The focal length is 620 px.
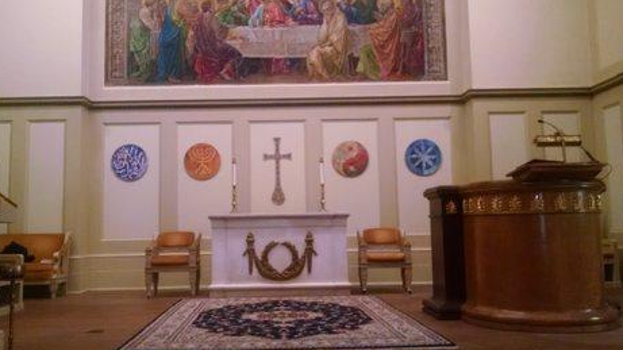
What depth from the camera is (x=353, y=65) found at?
34.7 feet

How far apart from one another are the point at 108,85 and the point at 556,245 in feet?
25.3

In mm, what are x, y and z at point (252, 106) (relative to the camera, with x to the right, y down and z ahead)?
(-999, -1157, 10398)

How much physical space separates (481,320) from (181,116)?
21.0 feet

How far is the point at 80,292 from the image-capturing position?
9.59 m

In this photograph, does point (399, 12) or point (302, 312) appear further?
point (399, 12)

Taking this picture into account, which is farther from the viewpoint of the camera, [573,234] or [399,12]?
[399,12]

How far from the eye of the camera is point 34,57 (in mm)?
9857

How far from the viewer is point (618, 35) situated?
382 inches

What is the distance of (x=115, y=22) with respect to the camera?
34.1ft

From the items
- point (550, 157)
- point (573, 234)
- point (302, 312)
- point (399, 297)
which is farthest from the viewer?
point (550, 157)

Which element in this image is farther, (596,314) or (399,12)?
(399,12)

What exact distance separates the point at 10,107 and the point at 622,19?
9.63 m

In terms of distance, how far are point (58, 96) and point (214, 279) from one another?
4.05 meters

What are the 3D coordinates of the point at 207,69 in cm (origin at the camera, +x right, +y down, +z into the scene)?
(-176, -178, 1044)

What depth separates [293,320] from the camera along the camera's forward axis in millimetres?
5901

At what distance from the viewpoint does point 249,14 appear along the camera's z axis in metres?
10.5

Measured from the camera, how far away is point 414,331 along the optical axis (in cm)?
524

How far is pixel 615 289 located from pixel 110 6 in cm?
900

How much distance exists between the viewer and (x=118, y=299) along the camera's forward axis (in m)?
8.55

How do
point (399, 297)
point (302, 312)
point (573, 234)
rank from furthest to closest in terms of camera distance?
point (399, 297)
point (302, 312)
point (573, 234)

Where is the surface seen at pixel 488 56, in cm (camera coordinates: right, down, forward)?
(288, -194, 1030)

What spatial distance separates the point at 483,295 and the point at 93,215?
673 centimetres
